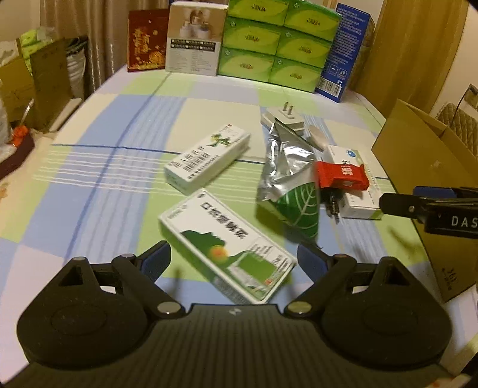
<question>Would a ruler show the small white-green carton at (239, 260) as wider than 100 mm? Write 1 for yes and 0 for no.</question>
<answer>0</answer>
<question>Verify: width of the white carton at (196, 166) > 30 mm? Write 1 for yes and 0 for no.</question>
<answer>1</answer>
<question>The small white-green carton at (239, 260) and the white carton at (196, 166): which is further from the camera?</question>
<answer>The white carton.</answer>
